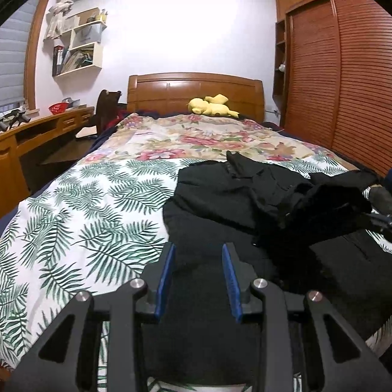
the leaf-print bedspread at [87, 205] distance from viewpoint ... 0.405 meters.
nearer to lens (the spot at pixel [180, 127] / the yellow plush toy at [211, 107]) ... The spot at pixel [180, 127].
depth to the spot at pixel [228, 339] ... 0.149 meters.
the wooden headboard at [171, 89]–the leaf-print bedspread at [87, 205] distance ... 1.710 meters.
the wooden headboard at [171, 89] vs the spot at pixel [58, 139] nearer ... The spot at pixel [58, 139].
